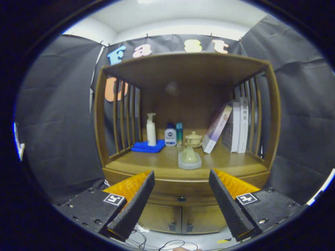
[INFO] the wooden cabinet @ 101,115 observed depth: 13.4 inches.
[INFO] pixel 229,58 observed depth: 9.4 inches.
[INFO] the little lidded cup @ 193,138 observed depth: 20.2 inches.
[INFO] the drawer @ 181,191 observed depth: 10.0 inches.
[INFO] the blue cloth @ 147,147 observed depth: 19.8 inches.
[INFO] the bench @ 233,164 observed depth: 12.0 inches.
